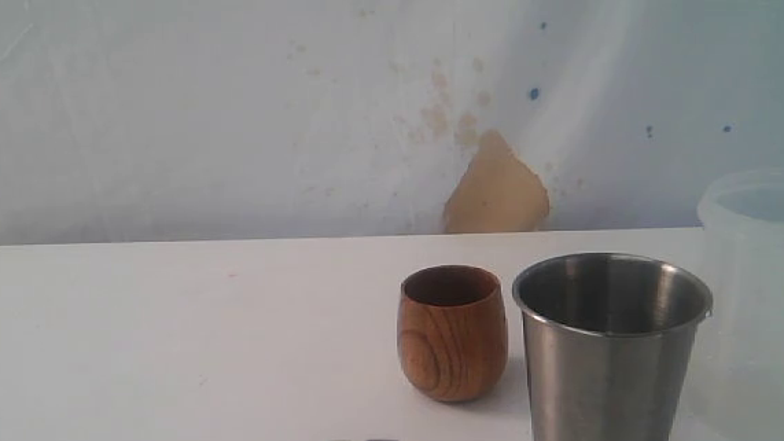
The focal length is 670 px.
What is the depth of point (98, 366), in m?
0.529
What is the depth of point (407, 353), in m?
0.430
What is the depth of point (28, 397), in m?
0.496
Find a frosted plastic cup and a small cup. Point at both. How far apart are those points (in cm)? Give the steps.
Frosted plastic cup: pixel (742, 360), depth ≈ 37.0 cm
Small cup: pixel (452, 340), depth ≈ 40.5 cm
Gap in the image plane ≈ 15.2 cm
Depth gap = 40.5 - 37.0 = 3.5 cm
Total distance = √(gap in the image plane² + depth gap²) = √(15.2² + 3.5²) = 15.6 cm
